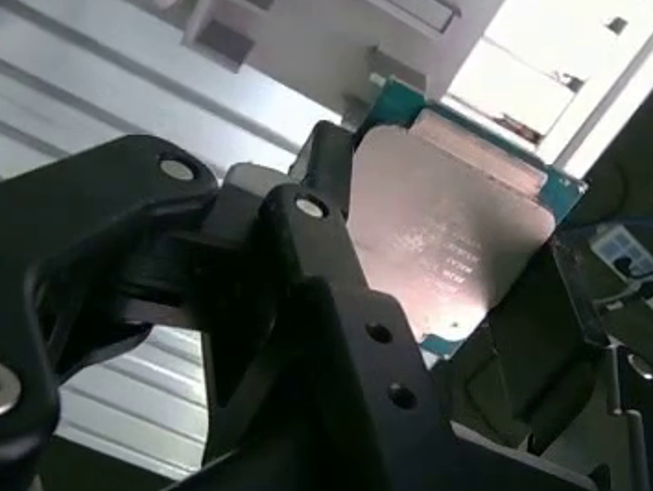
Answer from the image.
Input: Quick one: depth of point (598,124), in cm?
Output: 42.4 cm from the camera.
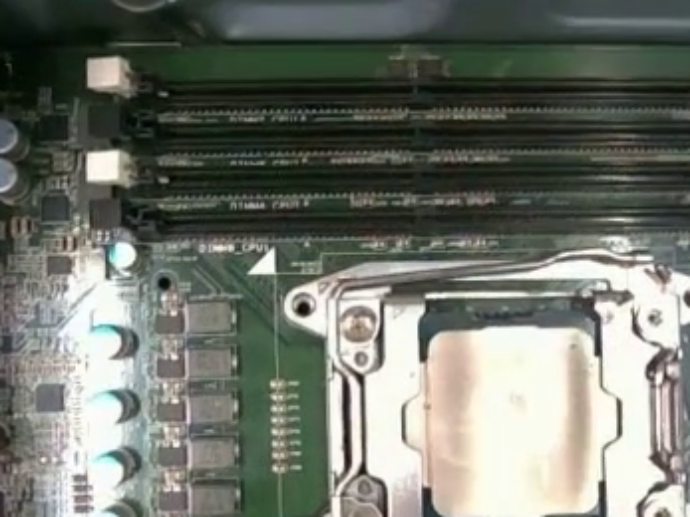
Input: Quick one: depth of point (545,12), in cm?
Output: 18.7 cm from the camera.
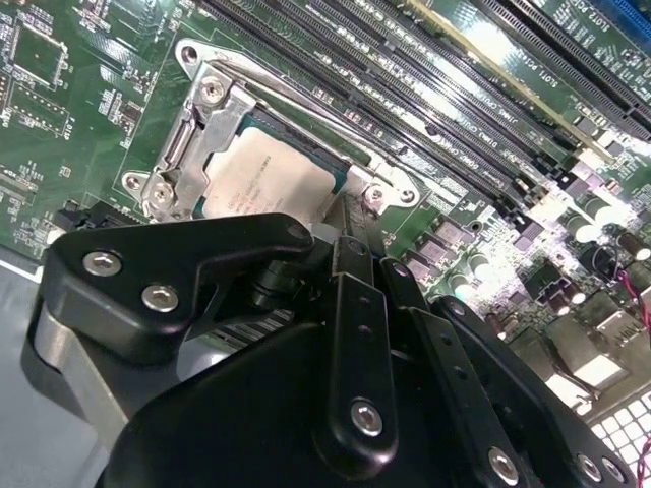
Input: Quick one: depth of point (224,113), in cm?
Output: 14.1 cm from the camera.
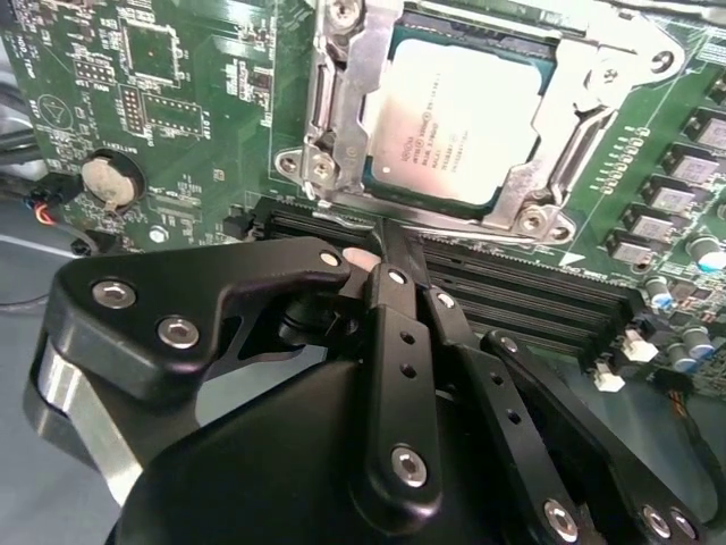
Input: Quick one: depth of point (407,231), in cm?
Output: 15.8 cm from the camera.
